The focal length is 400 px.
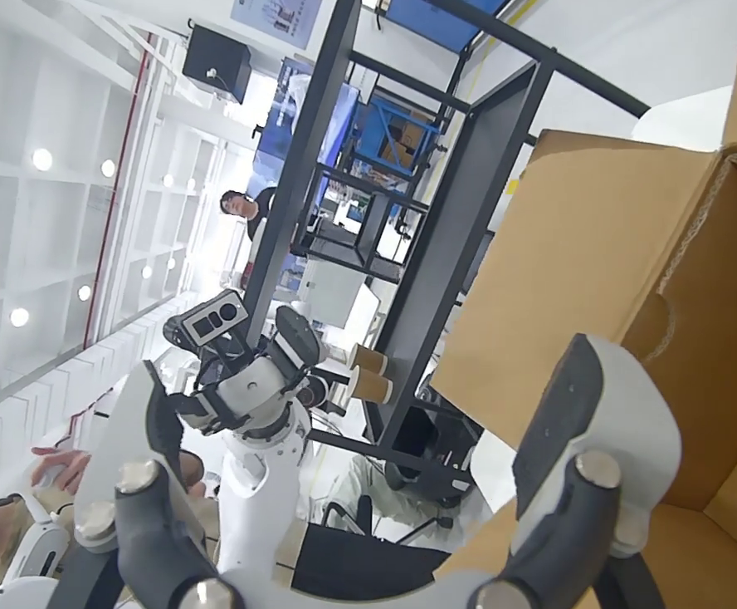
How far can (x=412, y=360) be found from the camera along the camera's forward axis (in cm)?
75.8

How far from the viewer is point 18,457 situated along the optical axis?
3677mm

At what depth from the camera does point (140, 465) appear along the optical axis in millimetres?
79

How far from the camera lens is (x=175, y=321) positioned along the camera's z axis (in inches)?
15.55

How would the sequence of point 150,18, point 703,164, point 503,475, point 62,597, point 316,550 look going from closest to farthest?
point 62,597 < point 703,164 < point 503,475 < point 316,550 < point 150,18

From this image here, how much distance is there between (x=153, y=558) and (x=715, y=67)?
1.690 meters

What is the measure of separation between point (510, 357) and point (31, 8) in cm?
484.3

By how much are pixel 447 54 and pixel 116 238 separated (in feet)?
13.881

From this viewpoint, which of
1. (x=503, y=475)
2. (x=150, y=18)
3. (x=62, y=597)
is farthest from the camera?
(x=150, y=18)

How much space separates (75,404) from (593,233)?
5.426 m

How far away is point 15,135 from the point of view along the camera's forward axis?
3607mm

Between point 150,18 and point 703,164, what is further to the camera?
point 150,18

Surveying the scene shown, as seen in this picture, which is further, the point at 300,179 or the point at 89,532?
the point at 300,179

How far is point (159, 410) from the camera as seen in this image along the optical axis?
96 mm

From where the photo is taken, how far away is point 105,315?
16.429 ft

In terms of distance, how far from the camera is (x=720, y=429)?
10.71 inches

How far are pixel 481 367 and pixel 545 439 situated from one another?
0.225m

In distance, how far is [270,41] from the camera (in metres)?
2.888

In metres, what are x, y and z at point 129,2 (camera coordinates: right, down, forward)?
(-1.745, -2.189, 2.806)

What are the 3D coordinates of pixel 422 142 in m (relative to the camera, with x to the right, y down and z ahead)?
(0.360, -1.133, 2.822)

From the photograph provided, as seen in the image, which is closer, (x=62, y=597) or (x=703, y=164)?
(x=62, y=597)

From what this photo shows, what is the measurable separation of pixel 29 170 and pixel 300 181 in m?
4.518

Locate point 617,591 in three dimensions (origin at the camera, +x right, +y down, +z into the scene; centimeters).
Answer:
(4.7, 5.5, 7.2)
